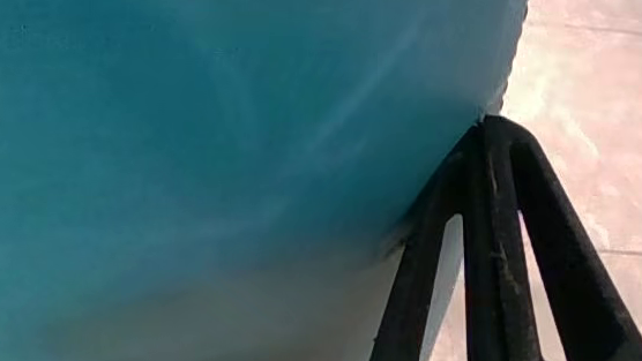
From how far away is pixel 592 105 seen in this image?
4.237ft

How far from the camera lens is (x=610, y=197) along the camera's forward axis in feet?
3.658

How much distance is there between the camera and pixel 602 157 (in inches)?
46.71

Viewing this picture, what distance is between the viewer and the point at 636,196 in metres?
1.115

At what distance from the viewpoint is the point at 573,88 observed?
1.333 m
